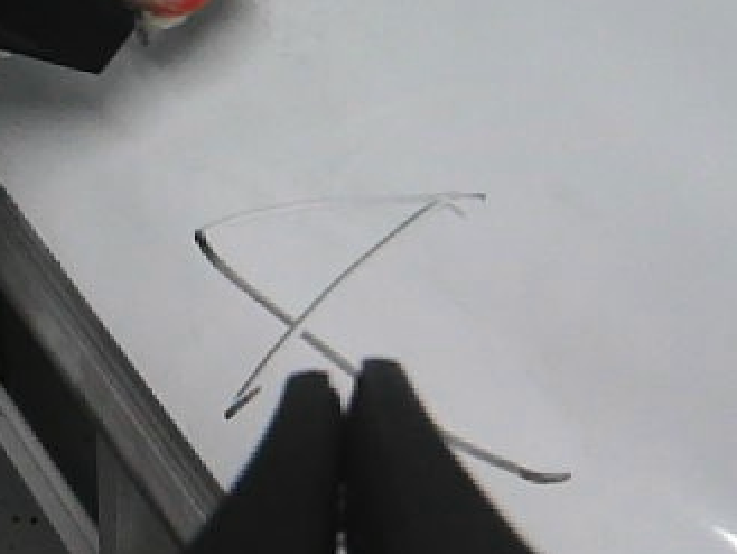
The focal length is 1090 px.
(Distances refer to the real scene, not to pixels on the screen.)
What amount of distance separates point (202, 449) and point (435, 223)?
0.096 metres

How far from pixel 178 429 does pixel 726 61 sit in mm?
186

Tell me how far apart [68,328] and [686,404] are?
0.186 m

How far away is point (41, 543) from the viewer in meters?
1.123

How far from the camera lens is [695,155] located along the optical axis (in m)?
0.274

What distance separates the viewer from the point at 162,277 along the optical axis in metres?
0.341

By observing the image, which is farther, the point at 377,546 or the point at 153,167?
the point at 153,167

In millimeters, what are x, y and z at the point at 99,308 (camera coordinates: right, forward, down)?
(-84, 346, 10)

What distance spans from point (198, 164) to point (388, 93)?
0.066 metres

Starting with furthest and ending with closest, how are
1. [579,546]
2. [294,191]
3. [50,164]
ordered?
[50,164] > [294,191] > [579,546]

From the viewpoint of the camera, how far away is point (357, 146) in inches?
12.49

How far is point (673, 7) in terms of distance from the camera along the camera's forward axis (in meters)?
0.276

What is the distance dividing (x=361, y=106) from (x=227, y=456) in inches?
4.28

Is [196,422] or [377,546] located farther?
[196,422]

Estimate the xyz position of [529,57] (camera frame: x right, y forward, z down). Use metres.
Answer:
(0.044, 0.295, -0.060)

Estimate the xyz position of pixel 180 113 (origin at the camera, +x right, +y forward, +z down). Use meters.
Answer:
(-0.060, 0.342, -0.051)

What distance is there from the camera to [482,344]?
30.0cm

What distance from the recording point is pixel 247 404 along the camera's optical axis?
12.92 inches

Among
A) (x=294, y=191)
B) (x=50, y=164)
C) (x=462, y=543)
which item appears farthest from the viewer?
(x=50, y=164)

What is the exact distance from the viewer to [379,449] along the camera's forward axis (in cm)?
9.5

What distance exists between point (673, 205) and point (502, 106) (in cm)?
5.3

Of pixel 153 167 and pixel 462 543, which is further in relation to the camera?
pixel 153 167

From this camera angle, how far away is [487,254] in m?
0.300
